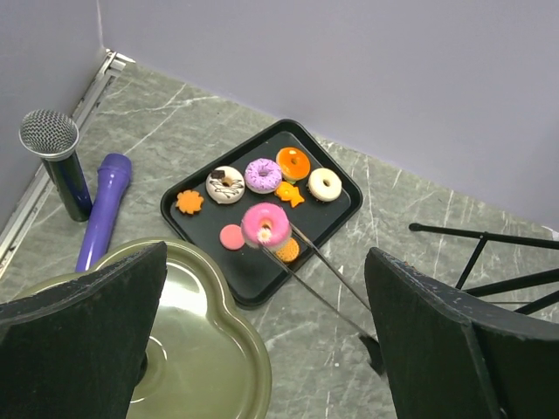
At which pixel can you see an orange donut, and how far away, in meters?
(293, 162), 0.661 meters

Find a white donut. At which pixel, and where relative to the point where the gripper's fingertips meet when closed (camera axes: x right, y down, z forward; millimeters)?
[325, 184], offset (99, -72, 531)

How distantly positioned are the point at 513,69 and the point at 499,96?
5.4 centimetres

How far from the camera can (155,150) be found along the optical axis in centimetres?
60.5

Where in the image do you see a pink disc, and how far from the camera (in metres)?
(231, 236), 0.585 metres

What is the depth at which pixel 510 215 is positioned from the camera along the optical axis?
86.7cm

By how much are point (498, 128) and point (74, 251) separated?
2.546ft

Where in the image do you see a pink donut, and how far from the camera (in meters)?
[265,226], 0.456 meters

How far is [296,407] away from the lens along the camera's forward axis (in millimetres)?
519

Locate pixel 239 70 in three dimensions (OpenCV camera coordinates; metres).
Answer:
(-0.074, -0.270, 0.649)

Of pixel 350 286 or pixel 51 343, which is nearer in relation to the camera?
pixel 51 343

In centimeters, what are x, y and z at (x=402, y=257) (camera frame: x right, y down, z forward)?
(25.3, 9.4, 69.7)

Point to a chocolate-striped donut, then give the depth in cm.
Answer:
[226, 184], 60.1 cm

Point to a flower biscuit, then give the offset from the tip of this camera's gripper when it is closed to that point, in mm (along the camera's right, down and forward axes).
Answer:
(189, 202), offset (-143, -34, 423)

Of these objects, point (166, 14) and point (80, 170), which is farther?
point (166, 14)

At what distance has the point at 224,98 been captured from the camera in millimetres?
705

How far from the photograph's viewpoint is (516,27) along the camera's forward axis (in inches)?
19.62

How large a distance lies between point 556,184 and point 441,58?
1.466 feet

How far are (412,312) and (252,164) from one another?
55.2 cm

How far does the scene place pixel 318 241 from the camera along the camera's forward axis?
25.07 inches

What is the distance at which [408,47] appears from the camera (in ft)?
1.82

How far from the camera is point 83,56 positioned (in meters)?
0.59

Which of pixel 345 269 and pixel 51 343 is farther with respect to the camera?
pixel 345 269
